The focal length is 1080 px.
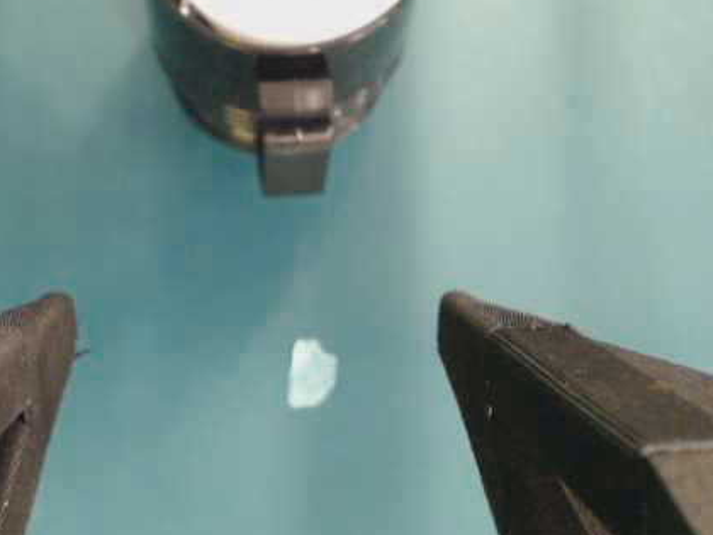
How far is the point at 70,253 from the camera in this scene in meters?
0.29

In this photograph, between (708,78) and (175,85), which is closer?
(175,85)

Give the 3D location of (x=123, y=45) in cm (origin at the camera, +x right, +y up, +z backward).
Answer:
(-6.8, 6.5, -31.2)

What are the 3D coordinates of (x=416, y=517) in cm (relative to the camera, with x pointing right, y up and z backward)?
(1.5, -6.3, -27.6)

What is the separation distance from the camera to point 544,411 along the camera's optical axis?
0.409ft

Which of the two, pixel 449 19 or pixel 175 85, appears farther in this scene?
pixel 449 19

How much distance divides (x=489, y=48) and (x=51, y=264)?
142mm

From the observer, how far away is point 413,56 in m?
0.32

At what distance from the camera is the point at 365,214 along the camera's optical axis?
302 mm

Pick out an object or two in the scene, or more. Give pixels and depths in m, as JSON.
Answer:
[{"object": "cup holder", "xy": [196, 55], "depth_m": 0.250}]

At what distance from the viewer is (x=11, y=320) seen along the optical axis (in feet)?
0.46

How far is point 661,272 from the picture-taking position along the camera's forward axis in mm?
305

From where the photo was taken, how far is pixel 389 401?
28.6 centimetres

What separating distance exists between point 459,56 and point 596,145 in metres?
0.05

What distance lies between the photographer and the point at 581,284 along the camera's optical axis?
0.989ft
